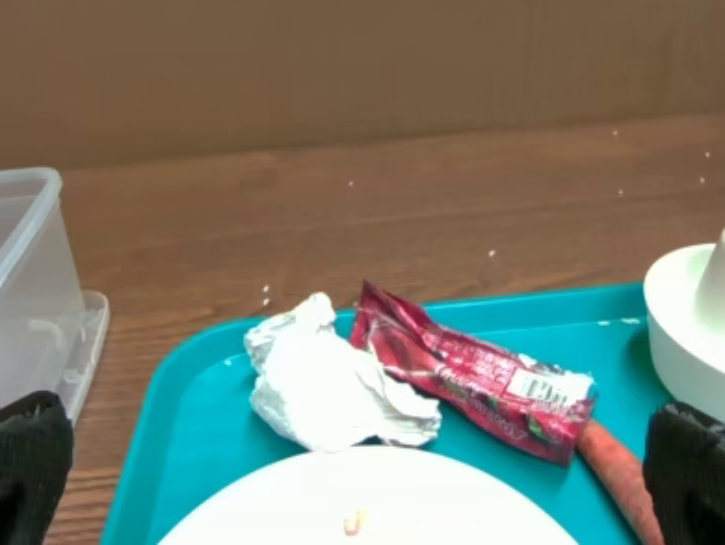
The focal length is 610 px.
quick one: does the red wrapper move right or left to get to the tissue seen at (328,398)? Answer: left
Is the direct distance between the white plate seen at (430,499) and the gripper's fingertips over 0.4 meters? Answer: no
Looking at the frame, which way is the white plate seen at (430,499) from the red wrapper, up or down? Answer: down
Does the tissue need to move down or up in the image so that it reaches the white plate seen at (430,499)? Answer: down
